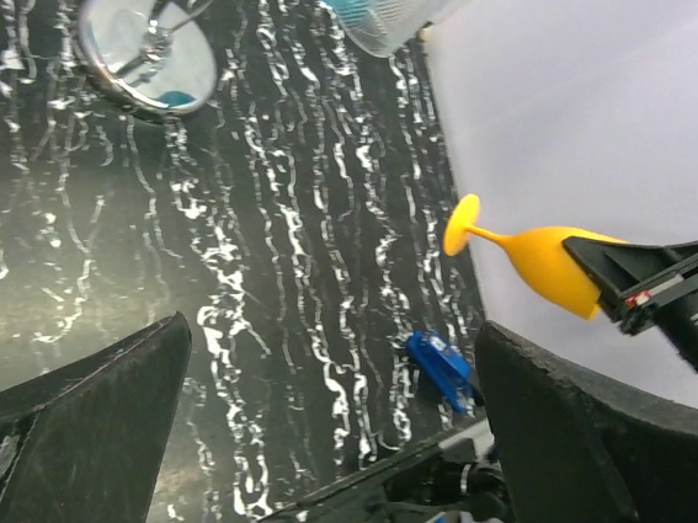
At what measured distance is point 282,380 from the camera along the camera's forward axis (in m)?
0.521

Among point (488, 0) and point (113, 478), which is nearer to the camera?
point (113, 478)

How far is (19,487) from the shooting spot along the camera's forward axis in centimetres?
7.0

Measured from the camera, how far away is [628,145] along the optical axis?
72.4cm

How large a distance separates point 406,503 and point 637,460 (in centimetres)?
57.2

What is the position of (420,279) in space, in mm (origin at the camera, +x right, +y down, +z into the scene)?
(108, 28, 738)

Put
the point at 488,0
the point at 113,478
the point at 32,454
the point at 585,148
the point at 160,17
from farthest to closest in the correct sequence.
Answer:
1. the point at 488,0
2. the point at 585,148
3. the point at 160,17
4. the point at 113,478
5. the point at 32,454

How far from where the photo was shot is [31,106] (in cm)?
40.9

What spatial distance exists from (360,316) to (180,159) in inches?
11.45

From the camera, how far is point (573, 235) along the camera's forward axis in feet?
1.523

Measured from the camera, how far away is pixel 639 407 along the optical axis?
0.082m

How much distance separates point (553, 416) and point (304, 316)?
0.477 meters

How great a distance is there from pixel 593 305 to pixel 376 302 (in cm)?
28.1

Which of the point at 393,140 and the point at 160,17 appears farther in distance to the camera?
the point at 393,140

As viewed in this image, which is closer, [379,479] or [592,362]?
[379,479]

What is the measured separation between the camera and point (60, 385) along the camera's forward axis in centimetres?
9.0

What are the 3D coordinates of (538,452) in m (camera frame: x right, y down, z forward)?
(0.041, 0.041, 0.104)

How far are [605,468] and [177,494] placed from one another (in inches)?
16.76

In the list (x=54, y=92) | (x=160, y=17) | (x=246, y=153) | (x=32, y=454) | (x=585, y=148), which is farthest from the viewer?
(x=585, y=148)

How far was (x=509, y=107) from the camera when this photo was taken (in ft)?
2.810

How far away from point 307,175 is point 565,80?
47.3 centimetres

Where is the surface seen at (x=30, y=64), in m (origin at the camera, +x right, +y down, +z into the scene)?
(-0.283, -0.175, 0.417)

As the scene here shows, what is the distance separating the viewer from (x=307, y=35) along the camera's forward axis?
27.24 inches
